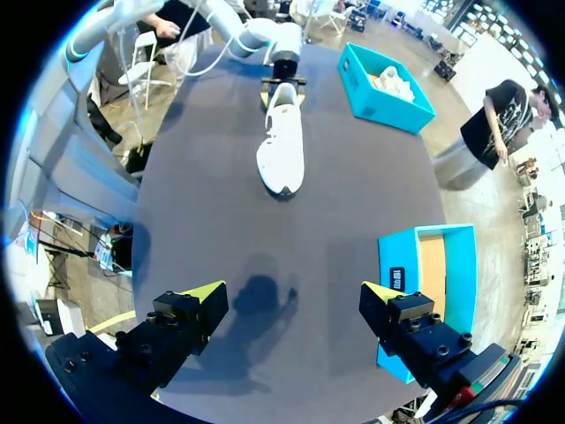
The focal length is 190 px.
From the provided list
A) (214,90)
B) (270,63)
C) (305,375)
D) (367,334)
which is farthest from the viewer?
(214,90)

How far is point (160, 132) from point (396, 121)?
80.2 cm

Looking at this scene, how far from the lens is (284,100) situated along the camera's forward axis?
0.427m

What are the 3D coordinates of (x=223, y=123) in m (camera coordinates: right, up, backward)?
(-0.205, 0.272, -0.461)

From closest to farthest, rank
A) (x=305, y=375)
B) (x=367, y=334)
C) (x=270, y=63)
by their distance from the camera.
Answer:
(x=305, y=375), (x=367, y=334), (x=270, y=63)

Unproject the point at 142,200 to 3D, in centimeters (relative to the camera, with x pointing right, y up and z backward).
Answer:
(-40.6, 4.6, -37.2)

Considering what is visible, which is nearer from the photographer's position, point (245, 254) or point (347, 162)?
point (245, 254)

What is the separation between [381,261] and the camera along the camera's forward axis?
42.6 cm

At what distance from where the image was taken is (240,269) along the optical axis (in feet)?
1.250

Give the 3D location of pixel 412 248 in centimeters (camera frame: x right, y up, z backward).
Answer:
(23.8, -6.3, -31.8)

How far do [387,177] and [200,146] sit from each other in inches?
21.32

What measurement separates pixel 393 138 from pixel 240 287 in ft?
2.171

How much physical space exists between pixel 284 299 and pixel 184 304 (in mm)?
344

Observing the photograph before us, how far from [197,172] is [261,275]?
297 mm

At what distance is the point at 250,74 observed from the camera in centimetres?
53.2

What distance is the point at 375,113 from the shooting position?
51.4 centimetres

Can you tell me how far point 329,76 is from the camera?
0.591m

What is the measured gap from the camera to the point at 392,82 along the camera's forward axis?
0.526 m

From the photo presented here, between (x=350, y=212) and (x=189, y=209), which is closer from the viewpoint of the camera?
(x=189, y=209)

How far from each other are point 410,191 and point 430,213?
4.41 inches

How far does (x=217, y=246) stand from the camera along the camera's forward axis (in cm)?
38.4

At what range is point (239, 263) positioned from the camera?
0.384 meters

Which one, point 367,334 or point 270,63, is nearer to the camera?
point 367,334
